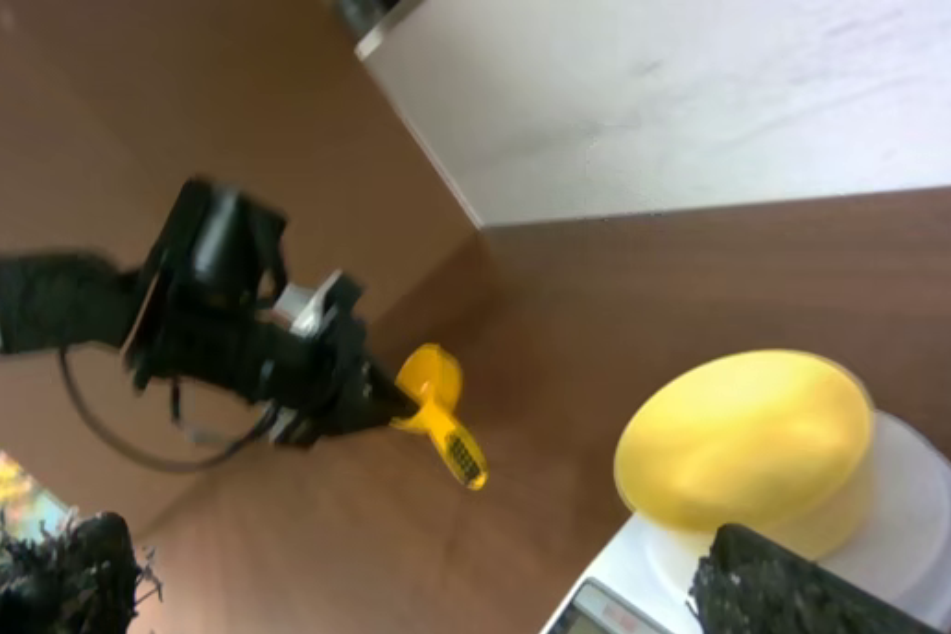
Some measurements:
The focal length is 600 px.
the scale seen at (913, 555) left/right of gripper	Right
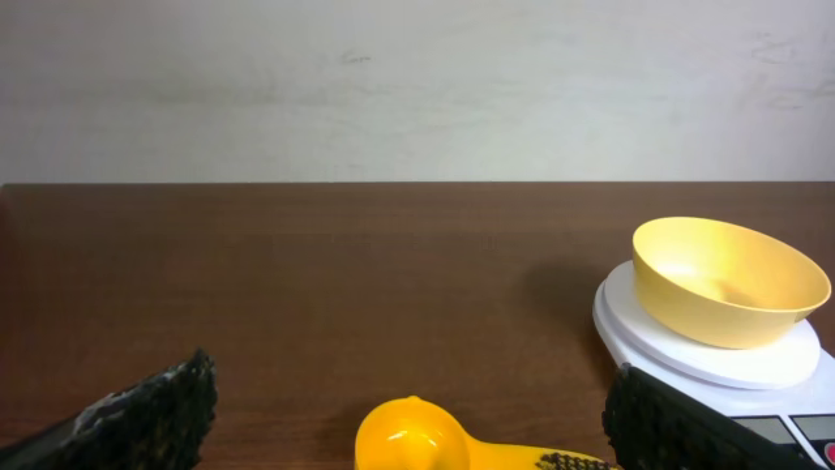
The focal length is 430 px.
the bowl seen at (728, 286) left/right of gripper	Right
